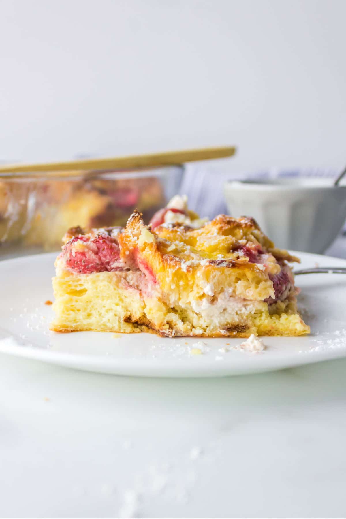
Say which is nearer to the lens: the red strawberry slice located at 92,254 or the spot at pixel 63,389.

The spot at pixel 63,389, by the look of it.

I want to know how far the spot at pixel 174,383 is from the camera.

Estimated at 0.304m.

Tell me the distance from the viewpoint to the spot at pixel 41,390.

The depth is 0.301m.

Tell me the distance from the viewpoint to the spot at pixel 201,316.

Around 0.335m.

